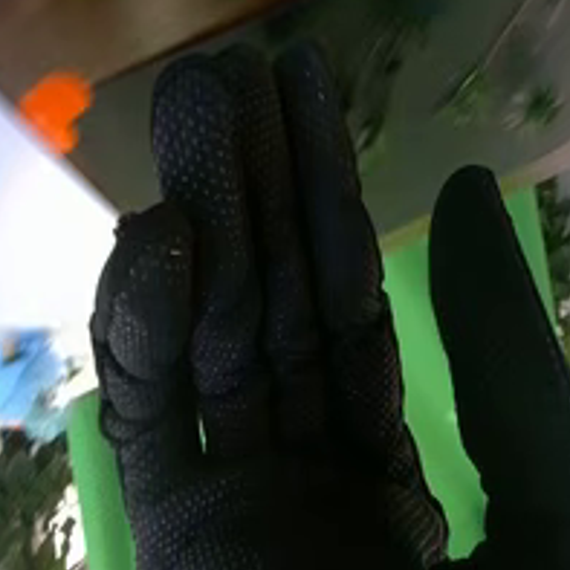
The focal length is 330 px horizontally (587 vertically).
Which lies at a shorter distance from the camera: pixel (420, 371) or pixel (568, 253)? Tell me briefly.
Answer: Pixel (420, 371).
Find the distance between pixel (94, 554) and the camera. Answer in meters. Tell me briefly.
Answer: Pixel (94, 554) sits about 1.29 m away.
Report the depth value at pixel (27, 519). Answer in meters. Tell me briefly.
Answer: I'd say 2.48 m.
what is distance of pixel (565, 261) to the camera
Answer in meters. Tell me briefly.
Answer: Around 2.51 m.
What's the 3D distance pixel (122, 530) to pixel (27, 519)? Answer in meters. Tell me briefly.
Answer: It's about 1.79 m.
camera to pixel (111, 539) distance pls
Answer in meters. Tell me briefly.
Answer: It's about 1.29 m away.
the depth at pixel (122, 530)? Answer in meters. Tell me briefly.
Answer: Estimated at 1.31 m.
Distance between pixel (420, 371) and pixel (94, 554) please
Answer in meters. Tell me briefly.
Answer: 1.36 m
